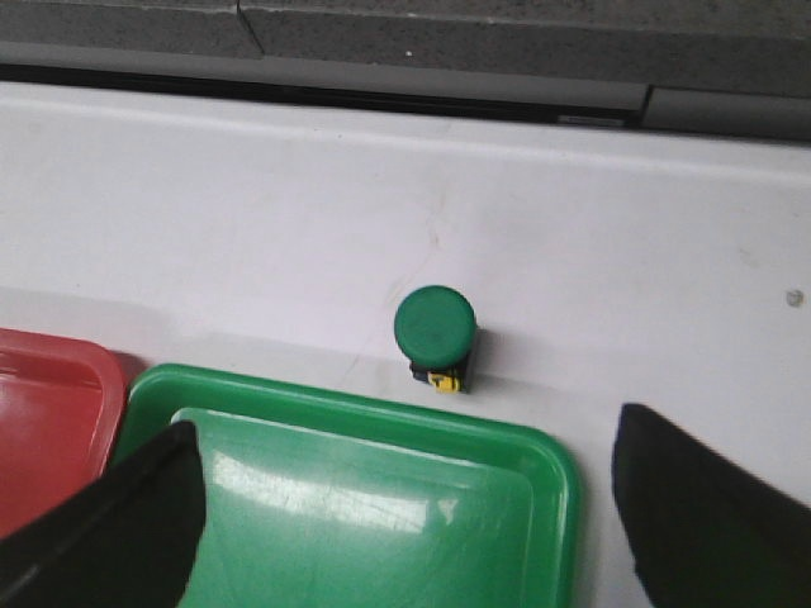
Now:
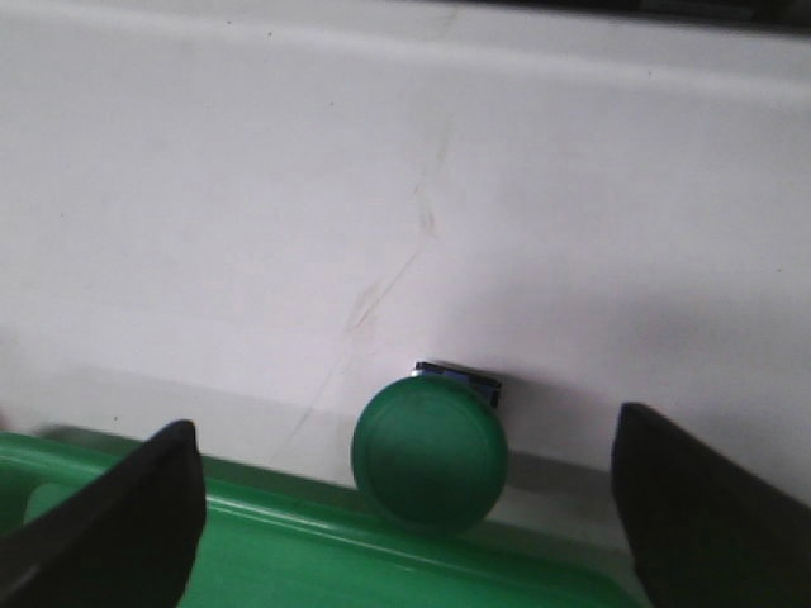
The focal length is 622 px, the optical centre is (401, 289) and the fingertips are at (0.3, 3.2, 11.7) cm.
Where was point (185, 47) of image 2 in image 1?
[287, 144]
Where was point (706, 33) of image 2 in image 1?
[596, 134]
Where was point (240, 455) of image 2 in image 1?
[313, 384]
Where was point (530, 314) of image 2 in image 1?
[499, 293]
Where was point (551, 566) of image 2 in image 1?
[509, 422]
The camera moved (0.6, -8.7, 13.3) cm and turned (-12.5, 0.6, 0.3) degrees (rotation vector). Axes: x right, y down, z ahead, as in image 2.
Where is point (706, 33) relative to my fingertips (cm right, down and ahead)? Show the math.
Match in image 1: (596, 134)
Lens distortion: small
With the camera's turn undone = (596, 134) rotated by (12.5, -0.6, -0.3) degrees = (604, -21)
Parallax in x = 604 − 706 = -102 px
Pixels from centre = 604 − 401 = 203 px
Depth = (focal length × move right − pixels from centre × move ahead) ÷ parallax = (622 × 0.6 − 203 × 13.3) ÷ (-102) = (373.2 − 2699.9) ÷ (-102) = -2326.7 ÷ (-102) = 22.8 cm
Right of the camera ≈ 11.0 cm
Down from the camera ≈ -9.3 cm
From the fingertips = (right, down, depth) − fingertips = (11.0, -9.3, 22.8) − (0.3, 3.2, 11.7) = (10.7, -12.5, 11.1) cm
Between the fingers? no
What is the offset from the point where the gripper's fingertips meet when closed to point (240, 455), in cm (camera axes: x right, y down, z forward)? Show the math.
Match in image 1: (313, 384)
Lens distortion: small
With the camera's turn undone = (313, 384) rotated by (12.5, -0.6, -0.3) degrees = (307, 248)
Parallax in y = 248 − 455 = -207 px
Pixels from centre = 248 − 289 = -41 px
Depth = (focal length × move down − pixels from centre × move ahead) ÷ parallax = (622 × (-8.7) − (-41) × 13.3) ÷ (-207) = (-5411.4 − (-545.3)) ÷ (-207) = -4866.1 ÷ (-207) = 23.5 cm
Right of the camera = (x − centre x) × depth ÷ focal length = (240 − 401) × 23.5 ÷ 622 = -6.1 cm
Down from the camera = (y − centre y) × depth ÷ focal length = (455 − 289) × 23.5 ÷ 622 = 6.3 cm
From the fingertips = (right, down, depth) − fingertips = (-6.1, 6.3, 23.5) − (0.3, 3.2, 11.7) = (-6.4, 3.1, 11.8) cm
Between the fingers? no
